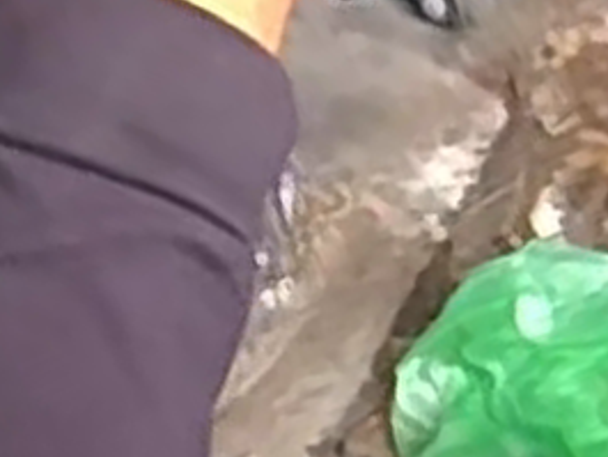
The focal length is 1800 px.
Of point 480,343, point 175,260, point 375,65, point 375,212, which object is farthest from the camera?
point 375,65

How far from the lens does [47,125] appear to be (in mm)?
232

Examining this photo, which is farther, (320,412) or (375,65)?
(375,65)

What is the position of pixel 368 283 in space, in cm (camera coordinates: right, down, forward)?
(2.4, 2.1, 68.1)

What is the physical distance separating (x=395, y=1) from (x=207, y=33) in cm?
57.5

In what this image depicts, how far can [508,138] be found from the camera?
74.7 centimetres

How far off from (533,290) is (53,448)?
14.35 inches

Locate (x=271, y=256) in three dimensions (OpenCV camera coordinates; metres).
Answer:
(-0.011, 0.010, 0.641)

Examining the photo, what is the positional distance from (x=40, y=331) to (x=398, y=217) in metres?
0.472

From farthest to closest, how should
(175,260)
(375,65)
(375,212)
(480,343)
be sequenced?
(375,65) > (375,212) > (480,343) > (175,260)

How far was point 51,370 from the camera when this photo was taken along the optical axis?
0.232m

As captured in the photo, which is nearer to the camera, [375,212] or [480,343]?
[480,343]

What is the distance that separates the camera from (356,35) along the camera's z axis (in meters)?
0.789

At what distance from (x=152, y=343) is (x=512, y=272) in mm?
362

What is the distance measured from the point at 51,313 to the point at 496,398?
382 millimetres

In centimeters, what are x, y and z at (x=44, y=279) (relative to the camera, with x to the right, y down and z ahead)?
(-3.3, 0.6, 23.1)

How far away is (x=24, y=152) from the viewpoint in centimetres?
23.3

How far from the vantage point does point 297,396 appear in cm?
64.2

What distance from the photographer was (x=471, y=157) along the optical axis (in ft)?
2.396

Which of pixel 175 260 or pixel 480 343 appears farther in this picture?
pixel 480 343

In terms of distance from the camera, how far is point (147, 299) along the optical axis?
9.43 inches

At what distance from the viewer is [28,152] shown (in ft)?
0.762

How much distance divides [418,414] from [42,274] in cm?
39.2
